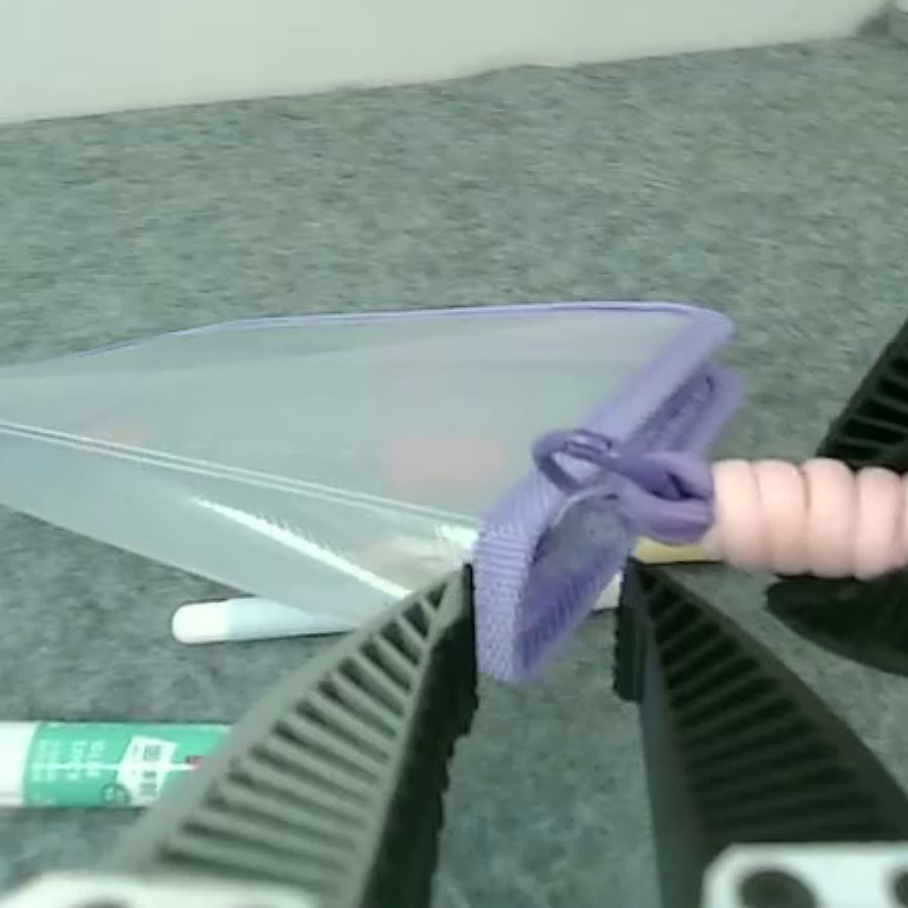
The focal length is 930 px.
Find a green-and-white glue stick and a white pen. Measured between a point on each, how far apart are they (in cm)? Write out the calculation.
Green-and-white glue stick: at (95, 762), depth ≈ 21.9 cm
White pen: at (254, 615), depth ≈ 26.4 cm
Offset in the image plane ≈ 3.4 cm
Depth offset = 26.4 - 21.9 = 4.5 cm
Total distance = sqrt(offset in the image plane^2 + depth offset^2) = sqrt(3.4^2 + 4.5^2) = 5.6 cm
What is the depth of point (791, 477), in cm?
12.9
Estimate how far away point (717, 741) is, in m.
0.072
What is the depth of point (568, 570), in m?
0.114
